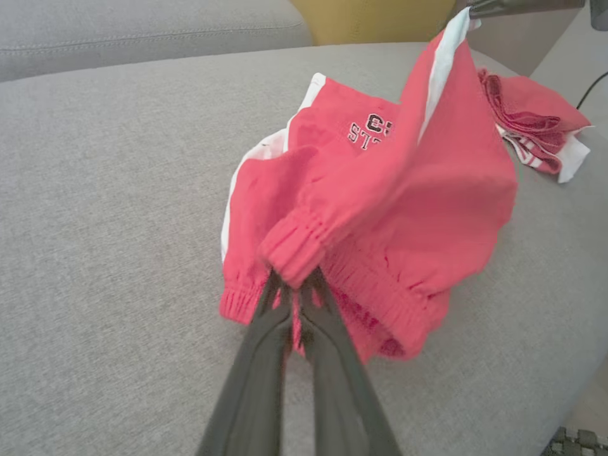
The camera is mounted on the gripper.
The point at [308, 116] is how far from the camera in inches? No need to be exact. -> 11
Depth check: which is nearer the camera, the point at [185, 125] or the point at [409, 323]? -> point at [409, 323]
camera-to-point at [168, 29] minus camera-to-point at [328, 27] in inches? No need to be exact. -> -7
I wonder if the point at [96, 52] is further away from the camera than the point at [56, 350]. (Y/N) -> Y
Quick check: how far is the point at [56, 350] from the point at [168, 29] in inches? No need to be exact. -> 19
